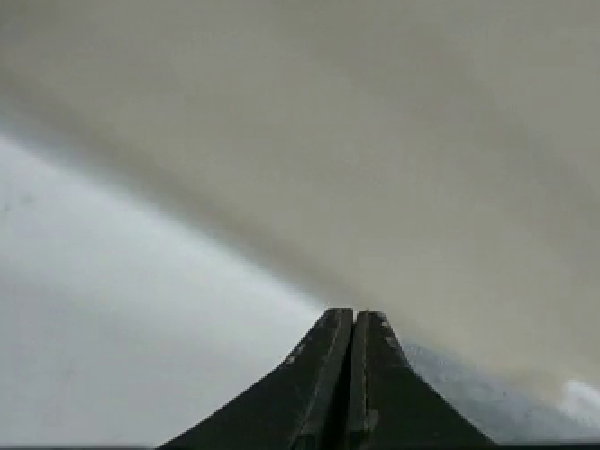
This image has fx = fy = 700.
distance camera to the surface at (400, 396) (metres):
0.092
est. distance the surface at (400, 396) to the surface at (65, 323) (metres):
0.482
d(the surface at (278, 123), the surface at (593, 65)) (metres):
0.253
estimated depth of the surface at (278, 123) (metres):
0.587
